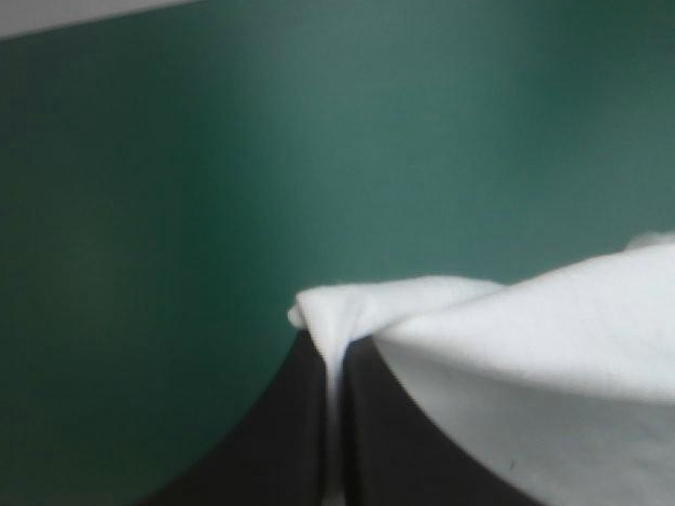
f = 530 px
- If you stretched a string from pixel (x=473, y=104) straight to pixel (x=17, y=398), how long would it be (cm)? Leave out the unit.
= 43.6
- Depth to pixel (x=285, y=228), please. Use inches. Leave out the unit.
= 17.3
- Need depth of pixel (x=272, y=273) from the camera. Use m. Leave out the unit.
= 0.424
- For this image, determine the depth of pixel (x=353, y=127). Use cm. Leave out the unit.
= 47.1
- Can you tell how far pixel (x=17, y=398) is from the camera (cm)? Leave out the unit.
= 39.7
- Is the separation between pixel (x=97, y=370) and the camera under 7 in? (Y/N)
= N.
